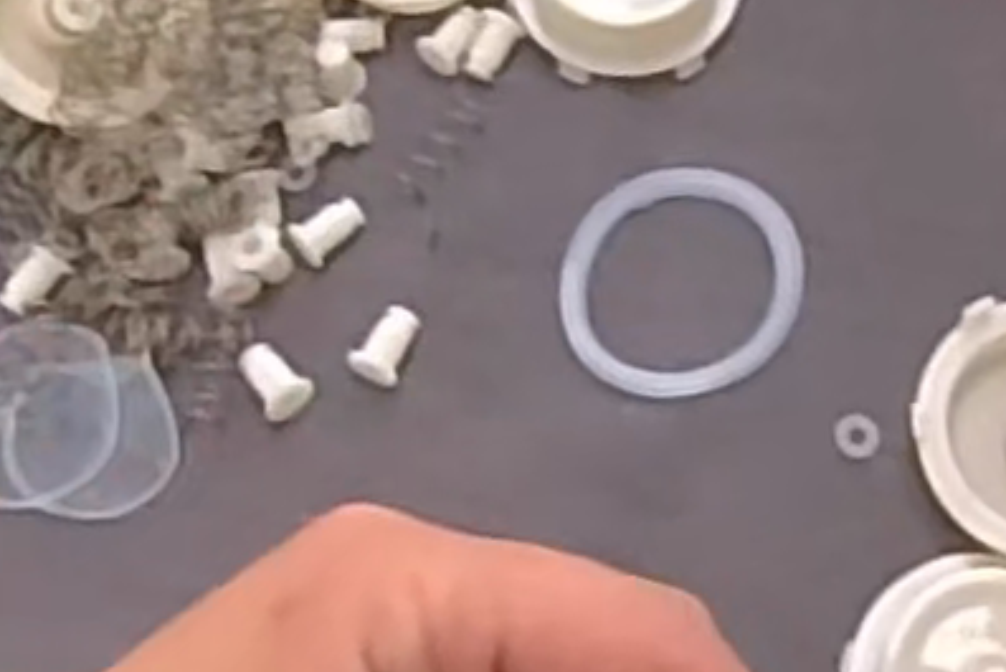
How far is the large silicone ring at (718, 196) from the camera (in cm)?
38.9
